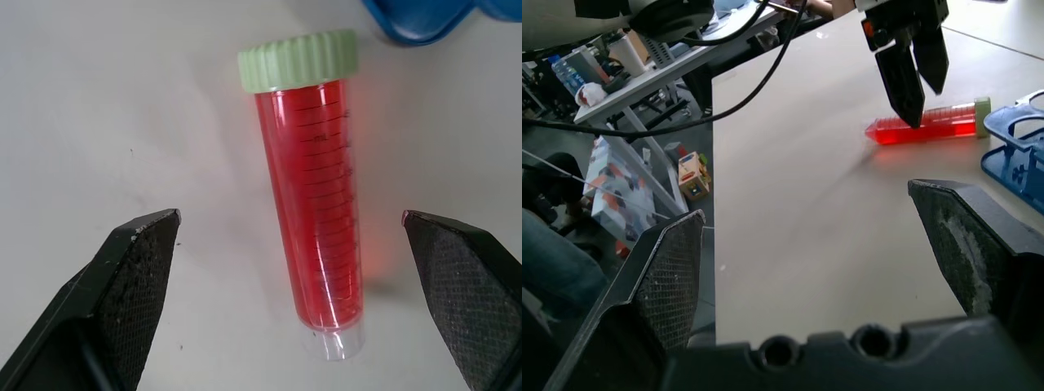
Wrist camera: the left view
The camera's distance to pixel <125, 296> comes out to 6.4 centimetres.
The range from the camera to the red tube at <312, 195> is 10.2 centimetres.
Along the camera's viewing axis, pixel <342, 304> is 12.2 centimetres out.
In the depth comparison of pixel <432, 256> and pixel <179, 137>, the closer one is pixel <432, 256>.
The z-distance from the camera to pixel <98, 272> is 6.2 centimetres.
Looking through the camera, pixel <172, 215> is about 9.4 centimetres away.
The distance separating pixel <98, 272> and the red tube at <312, 195> is roughly 6.4 centimetres.
